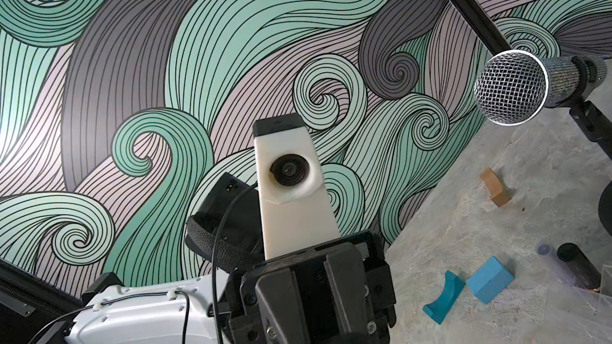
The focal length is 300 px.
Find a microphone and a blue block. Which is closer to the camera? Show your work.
Microphone: at (524, 83), depth ≈ 22.5 cm
Blue block: at (491, 278), depth ≈ 40.7 cm
Depths: 22.5 < 40.7
Answer: microphone
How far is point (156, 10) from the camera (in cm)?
53.7
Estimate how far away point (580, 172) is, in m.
0.414
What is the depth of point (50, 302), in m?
0.538
